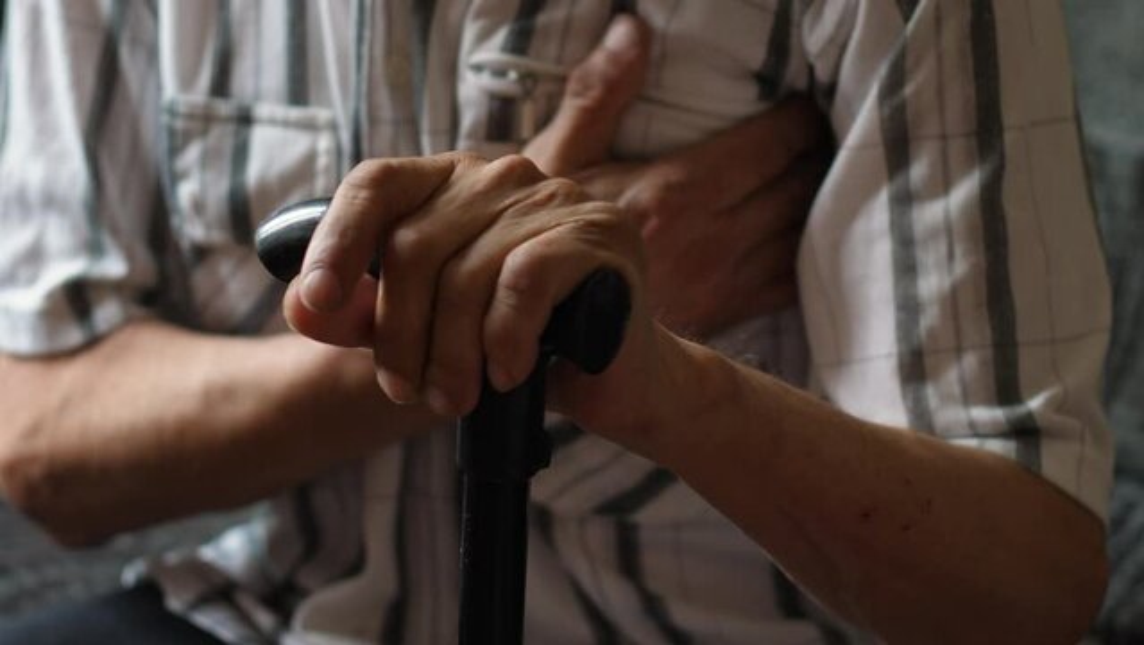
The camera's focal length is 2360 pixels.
* **the curved cane grip at (566, 323)/the surface at (708, 271) farther from lens:** The surface at (708, 271)
* **depth reading for the surface at (1082, 434):** 90.1 cm
* **distance from camera to the surface at (779, 223):** 97.3 cm
* **range to the surface at (264, 51):** 101.4 cm
